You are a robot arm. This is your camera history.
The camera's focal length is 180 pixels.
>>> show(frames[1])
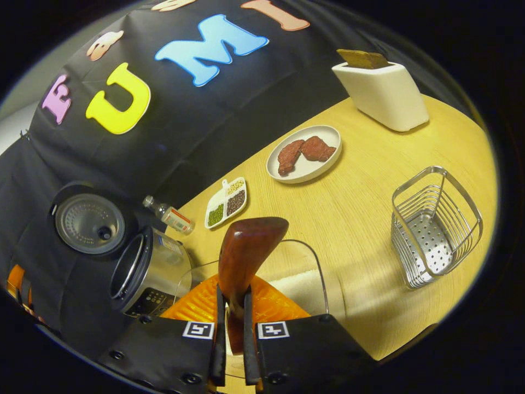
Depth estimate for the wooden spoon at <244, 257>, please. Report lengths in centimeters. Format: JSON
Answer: {"answer_cm": 8.2}
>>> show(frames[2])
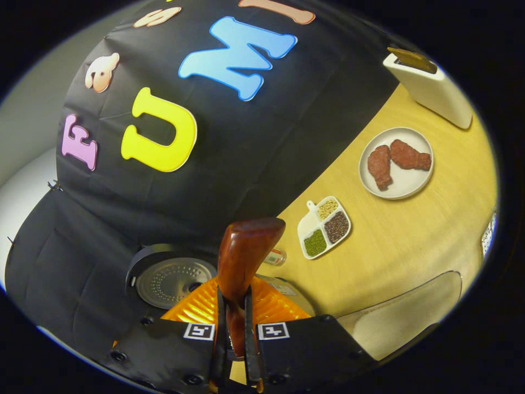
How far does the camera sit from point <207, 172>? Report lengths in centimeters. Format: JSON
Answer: {"answer_cm": 64.0}
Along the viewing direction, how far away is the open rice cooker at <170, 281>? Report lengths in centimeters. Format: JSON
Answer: {"answer_cm": 30.9}
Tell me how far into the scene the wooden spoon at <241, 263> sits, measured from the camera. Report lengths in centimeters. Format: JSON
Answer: {"answer_cm": 8.3}
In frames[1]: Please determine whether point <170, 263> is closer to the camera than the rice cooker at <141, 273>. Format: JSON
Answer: {"answer": false}
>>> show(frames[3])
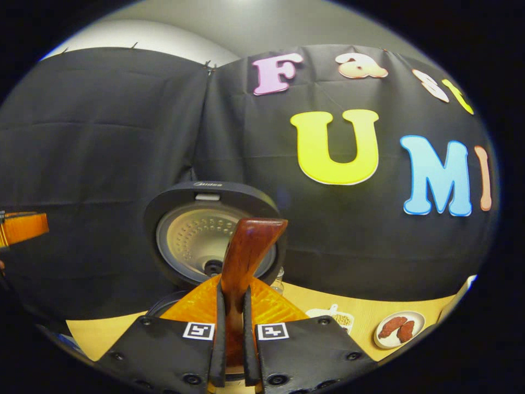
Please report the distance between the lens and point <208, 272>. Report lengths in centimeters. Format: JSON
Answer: {"answer_cm": 27.6}
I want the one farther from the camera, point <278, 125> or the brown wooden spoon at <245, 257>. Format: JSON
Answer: {"answer": "point <278, 125>"}
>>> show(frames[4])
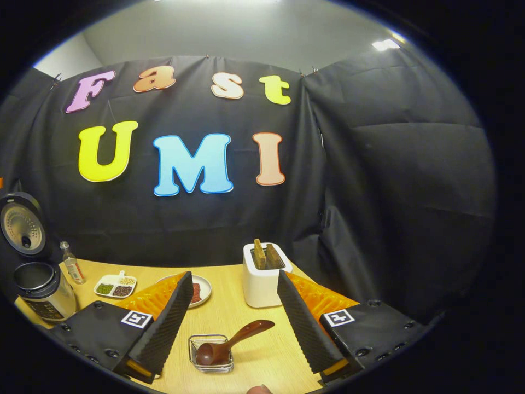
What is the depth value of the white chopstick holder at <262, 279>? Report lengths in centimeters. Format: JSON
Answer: {"answer_cm": 39.4}
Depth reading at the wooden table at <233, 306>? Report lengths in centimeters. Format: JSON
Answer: {"answer_cm": 42.7}
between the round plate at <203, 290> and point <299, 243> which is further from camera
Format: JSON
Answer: {"answer": "point <299, 243>"}
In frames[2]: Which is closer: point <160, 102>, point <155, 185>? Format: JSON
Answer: {"answer": "point <160, 102>"}
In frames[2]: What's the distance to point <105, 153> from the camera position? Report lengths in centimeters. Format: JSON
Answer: {"answer_cm": 55.4}
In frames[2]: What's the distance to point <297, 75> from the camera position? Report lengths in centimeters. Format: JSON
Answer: {"answer_cm": 43.7}
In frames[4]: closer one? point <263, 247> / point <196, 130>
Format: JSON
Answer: {"answer": "point <263, 247>"}
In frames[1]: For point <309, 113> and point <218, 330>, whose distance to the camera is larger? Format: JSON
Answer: {"answer": "point <309, 113>"}
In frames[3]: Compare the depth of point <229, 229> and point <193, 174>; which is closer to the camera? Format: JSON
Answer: {"answer": "point <229, 229>"}
